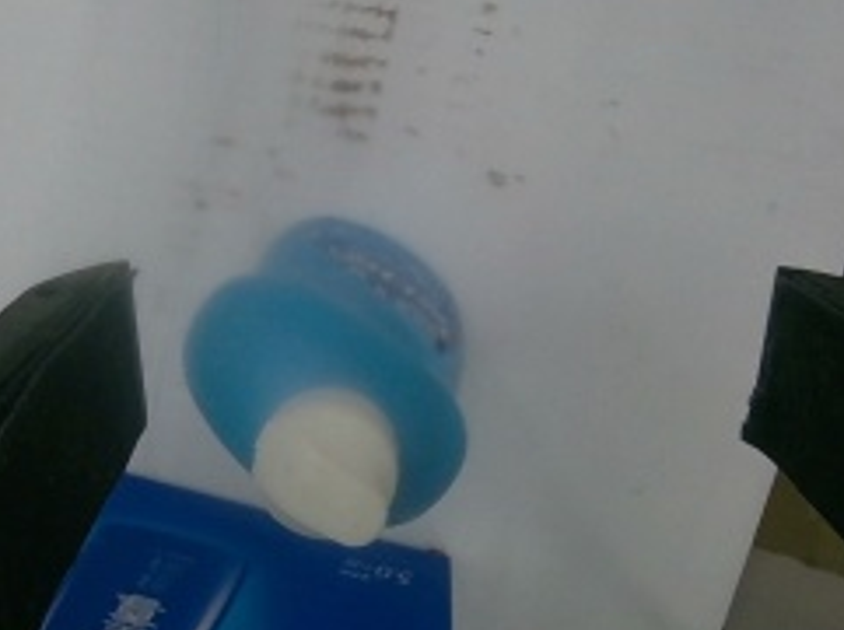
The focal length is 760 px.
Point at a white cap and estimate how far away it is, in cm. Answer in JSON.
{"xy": [327, 446], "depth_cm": 16.7}
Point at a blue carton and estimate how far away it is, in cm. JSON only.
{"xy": [204, 589], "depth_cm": 30.6}
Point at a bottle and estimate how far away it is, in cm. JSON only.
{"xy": [327, 337], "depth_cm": 19.7}
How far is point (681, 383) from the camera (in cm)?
35.5
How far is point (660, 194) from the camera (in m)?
0.343
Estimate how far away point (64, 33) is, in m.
0.351
